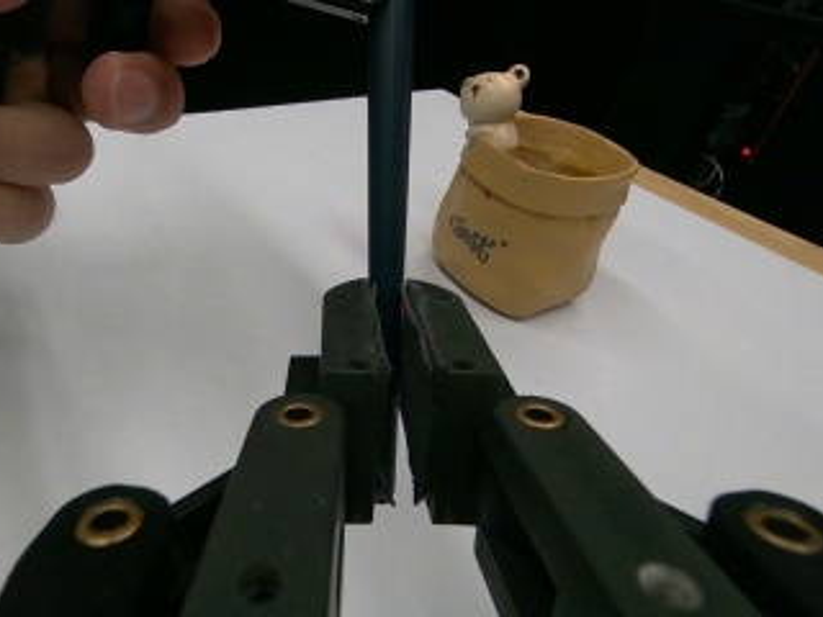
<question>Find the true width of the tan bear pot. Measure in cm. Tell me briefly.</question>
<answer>About 7.4 cm, judging by the image.</answer>
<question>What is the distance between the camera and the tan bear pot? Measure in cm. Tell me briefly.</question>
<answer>Close to 23.8 cm.</answer>
